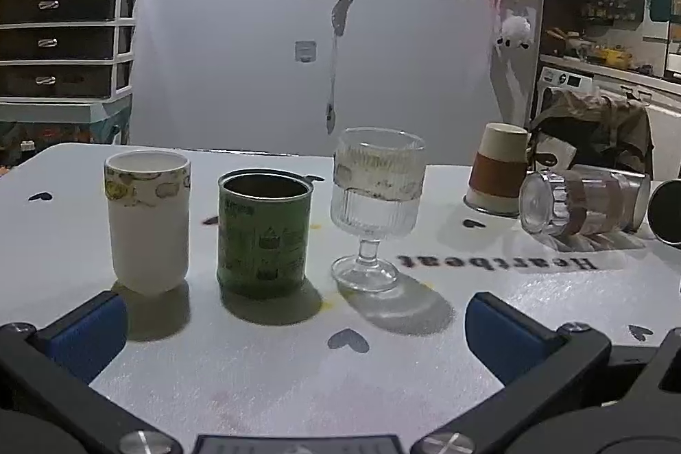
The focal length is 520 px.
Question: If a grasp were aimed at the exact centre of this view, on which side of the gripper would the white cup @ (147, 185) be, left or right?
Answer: left

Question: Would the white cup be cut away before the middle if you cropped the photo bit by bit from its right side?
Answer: no

